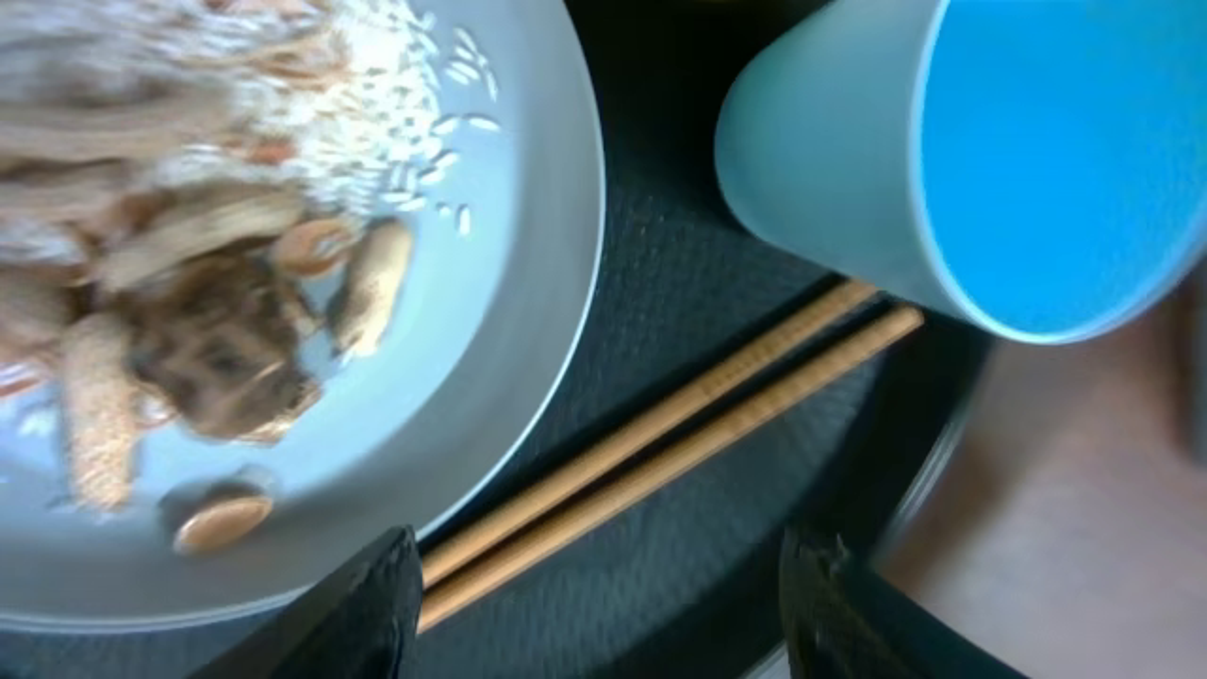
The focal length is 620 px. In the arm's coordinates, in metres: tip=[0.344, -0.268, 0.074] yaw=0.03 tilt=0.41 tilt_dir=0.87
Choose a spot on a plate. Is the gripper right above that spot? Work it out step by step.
Plate: pixel (417, 425)
Spot straight below the gripper: (531, 438)
Offset right in the picture ≈ -0.028 m
Offset up in the picture ≈ 0.002 m
Picture right, in the arm's axes = (cos(yaw), sin(yaw)) = (cos(0.03), sin(0.03)) = (1.000, 0.030)
Picture up, in the arm's axes = (-sin(yaw), cos(yaw)) = (-0.030, 1.000)
Move = offset right × picture right + offset up × picture up = -0.028 × (1.000, 0.030) + 0.002 × (-0.030, 1.000) = (-0.028, 0.001) m
Target = tip + move = (0.344, -0.268) + (-0.028, 0.001) = (0.316, -0.267) m
Length of the move = √((-0.028)² + 0.001²) = 0.028 m
Lined up (within 0.02 m)? 0.028 ≥ 0.02, so no
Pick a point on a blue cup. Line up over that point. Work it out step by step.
Blue cup: pixel (962, 138)
Spot straight below the gripper: (531, 438)
Offset right in the picture ≈ 0.096 m
Offset up in the picture ≈ 0.074 m
Picture right, in the arm's axes = (cos(yaw), sin(yaw)) = (cos(0.03), sin(0.03)) = (1.000, 0.030)
Picture up, in the arm's axes = (-sin(yaw), cos(yaw)) = (-0.030, 1.000)
Move = offset right × picture right + offset up × picture up = 0.096 × (1.000, 0.030) + 0.074 × (-0.030, 1.000) = (0.094, 0.077) m
Target = tip + move = (0.344, -0.268) + (0.094, 0.077) = (0.438, -0.191) m
Length of the move = √(0.094² + 0.077²) = 0.122 m
Already lined up (within 0.02 m)? 0.122 ≥ 0.02, so no
